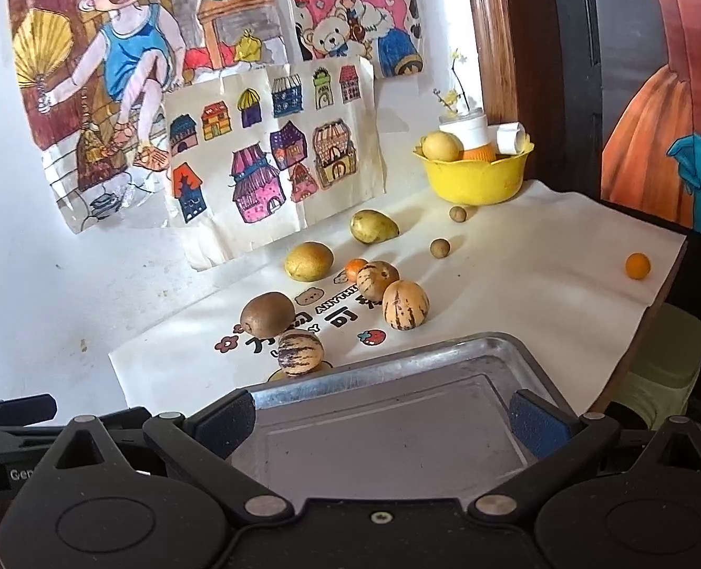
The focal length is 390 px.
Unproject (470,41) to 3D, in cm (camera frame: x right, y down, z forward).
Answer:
(22.2, -47.6, 63.1)

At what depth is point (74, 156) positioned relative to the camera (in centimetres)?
38.7

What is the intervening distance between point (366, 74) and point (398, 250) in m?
0.305

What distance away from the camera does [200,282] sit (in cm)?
56.3

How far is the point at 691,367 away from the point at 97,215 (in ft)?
3.371

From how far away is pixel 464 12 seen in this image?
1.980 ft

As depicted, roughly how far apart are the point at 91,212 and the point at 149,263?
4.54 inches

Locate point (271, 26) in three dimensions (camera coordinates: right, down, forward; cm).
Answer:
(-12.2, -37.6, 47.7)

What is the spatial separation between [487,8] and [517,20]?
0.063 m

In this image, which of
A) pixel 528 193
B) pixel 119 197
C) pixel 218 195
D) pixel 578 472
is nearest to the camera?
pixel 578 472

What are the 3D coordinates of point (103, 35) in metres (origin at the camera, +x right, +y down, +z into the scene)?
(-0.316, -0.313, 0.345)

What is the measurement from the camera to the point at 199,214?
0.526m

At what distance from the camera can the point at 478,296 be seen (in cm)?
45.1

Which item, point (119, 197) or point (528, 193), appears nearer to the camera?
point (119, 197)

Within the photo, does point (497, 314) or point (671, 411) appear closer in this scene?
point (497, 314)

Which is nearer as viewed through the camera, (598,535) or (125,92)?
(598,535)

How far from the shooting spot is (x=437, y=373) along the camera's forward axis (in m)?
0.358

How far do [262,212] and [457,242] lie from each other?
29.5 cm

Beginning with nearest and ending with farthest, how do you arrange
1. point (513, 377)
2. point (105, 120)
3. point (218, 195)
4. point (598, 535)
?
point (598, 535), point (513, 377), point (105, 120), point (218, 195)

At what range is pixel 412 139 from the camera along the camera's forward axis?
0.707 meters

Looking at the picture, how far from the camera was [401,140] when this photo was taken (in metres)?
0.695

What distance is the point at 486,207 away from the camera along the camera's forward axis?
2.119ft

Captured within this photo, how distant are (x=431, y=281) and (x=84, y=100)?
511 millimetres
